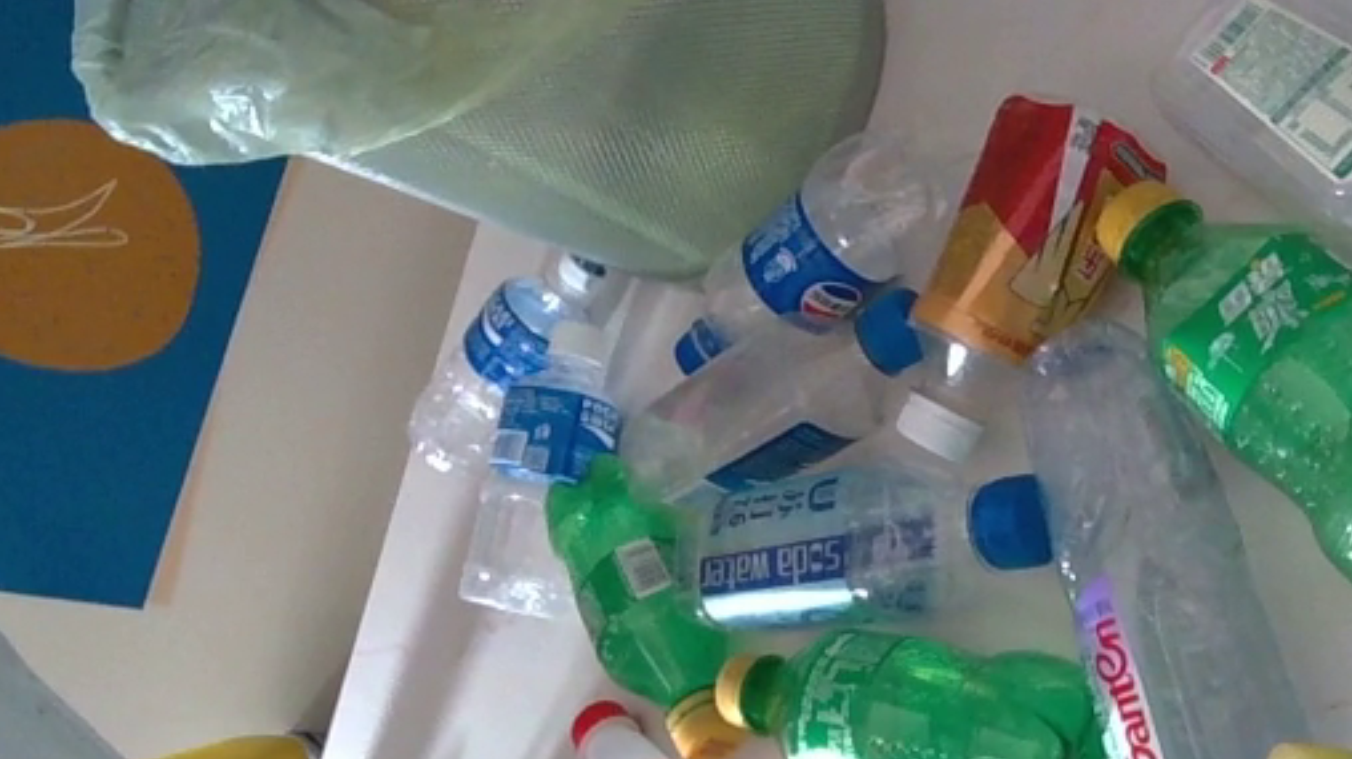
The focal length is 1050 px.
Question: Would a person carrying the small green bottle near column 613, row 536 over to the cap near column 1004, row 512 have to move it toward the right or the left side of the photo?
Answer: right

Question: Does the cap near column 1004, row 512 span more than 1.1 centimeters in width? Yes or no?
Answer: yes

